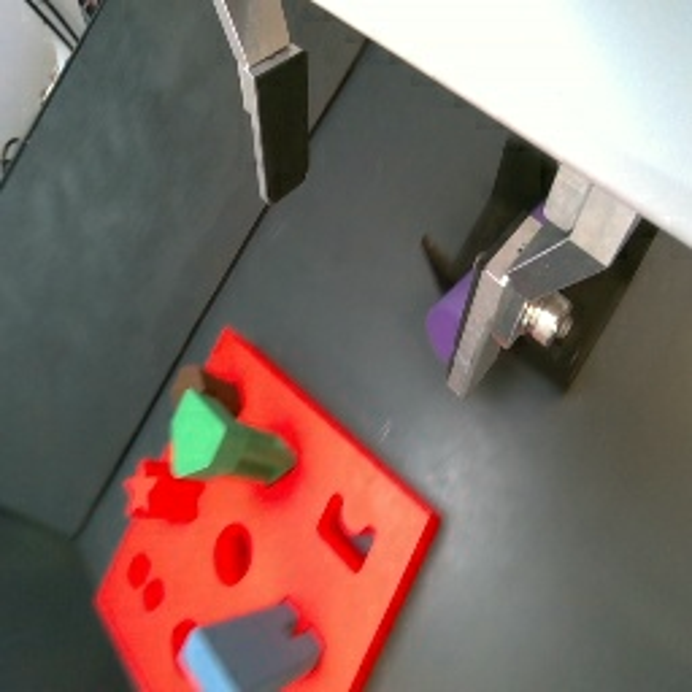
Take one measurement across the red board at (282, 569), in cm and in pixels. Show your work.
Actual size ~ 21.2 cm
Endpoints: (136, 478), (384, 632)
Size in the image = sqrt((384 - 136)**2 + (632 - 478)**2) = 292 px
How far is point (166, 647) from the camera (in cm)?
35.6
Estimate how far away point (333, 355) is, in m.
0.408
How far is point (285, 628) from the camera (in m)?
0.302
